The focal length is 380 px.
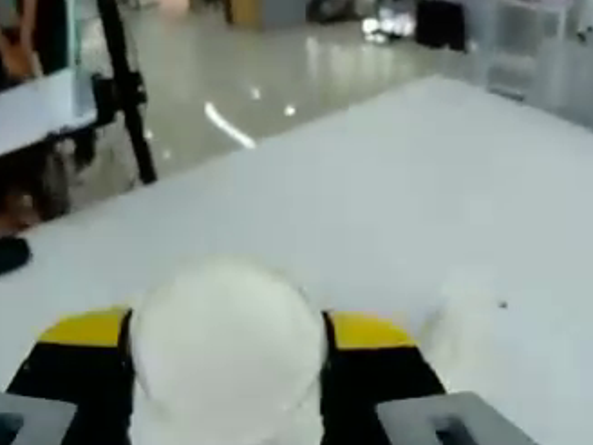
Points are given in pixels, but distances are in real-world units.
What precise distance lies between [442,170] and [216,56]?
13.456 ft

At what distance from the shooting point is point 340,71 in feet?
11.898

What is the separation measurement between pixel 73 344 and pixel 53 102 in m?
0.594

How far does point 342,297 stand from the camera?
41.7 centimetres

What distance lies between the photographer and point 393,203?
54.3 cm

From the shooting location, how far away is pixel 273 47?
13.903 feet

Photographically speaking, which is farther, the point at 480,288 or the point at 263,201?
the point at 263,201

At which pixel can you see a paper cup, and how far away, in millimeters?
(226, 350), 93 millimeters

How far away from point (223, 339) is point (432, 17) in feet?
14.615

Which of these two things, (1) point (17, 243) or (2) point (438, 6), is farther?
(2) point (438, 6)

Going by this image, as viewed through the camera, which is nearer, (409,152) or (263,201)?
(263,201)

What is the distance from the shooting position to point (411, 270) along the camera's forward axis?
1.452ft

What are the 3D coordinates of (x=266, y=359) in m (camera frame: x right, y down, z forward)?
(-0.006, 0.035, 0.094)

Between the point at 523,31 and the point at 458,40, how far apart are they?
244.6 centimetres

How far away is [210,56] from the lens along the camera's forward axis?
409.0cm

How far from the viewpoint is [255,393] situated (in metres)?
0.090

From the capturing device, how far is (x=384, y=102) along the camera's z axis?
838 millimetres

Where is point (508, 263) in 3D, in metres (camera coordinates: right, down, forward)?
(0.270, 0.063, 0.434)
